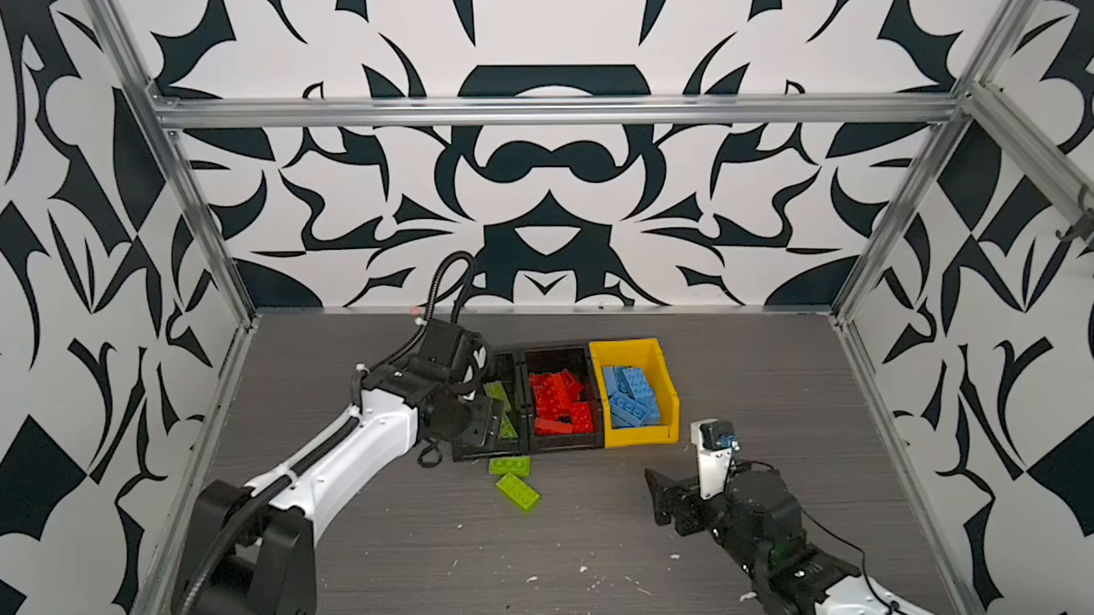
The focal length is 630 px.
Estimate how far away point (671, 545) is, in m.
0.943
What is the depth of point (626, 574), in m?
0.914
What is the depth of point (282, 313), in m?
1.258
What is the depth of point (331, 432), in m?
0.564
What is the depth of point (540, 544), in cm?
93.7
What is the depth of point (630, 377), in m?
1.083
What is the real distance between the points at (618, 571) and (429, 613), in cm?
27.5
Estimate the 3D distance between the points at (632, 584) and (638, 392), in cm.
31.7
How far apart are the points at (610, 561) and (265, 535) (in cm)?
57.9
